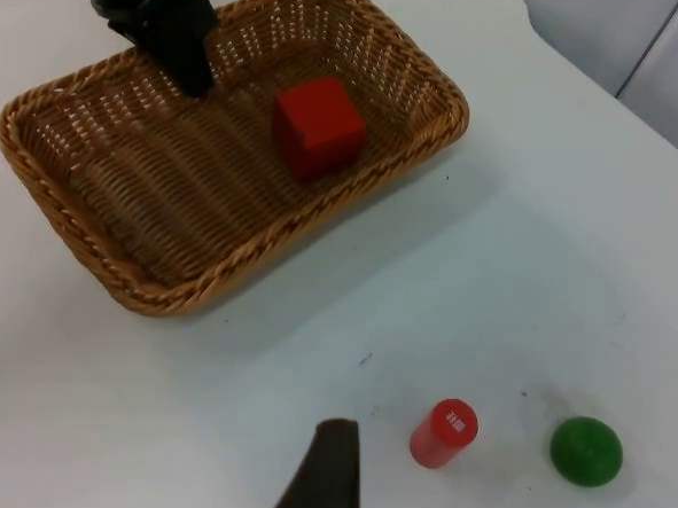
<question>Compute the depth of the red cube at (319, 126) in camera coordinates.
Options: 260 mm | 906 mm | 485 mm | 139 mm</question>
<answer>485 mm</answer>
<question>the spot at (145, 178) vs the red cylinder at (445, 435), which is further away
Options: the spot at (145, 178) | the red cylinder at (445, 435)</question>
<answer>the spot at (145, 178)</answer>
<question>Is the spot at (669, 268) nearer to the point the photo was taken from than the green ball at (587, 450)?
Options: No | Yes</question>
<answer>No</answer>
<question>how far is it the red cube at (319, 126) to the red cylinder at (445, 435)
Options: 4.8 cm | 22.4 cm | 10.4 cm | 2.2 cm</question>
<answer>22.4 cm</answer>
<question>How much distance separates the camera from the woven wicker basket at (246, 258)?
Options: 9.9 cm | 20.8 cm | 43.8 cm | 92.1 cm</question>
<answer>43.8 cm</answer>
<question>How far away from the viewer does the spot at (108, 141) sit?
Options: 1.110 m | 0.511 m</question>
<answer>0.511 m</answer>
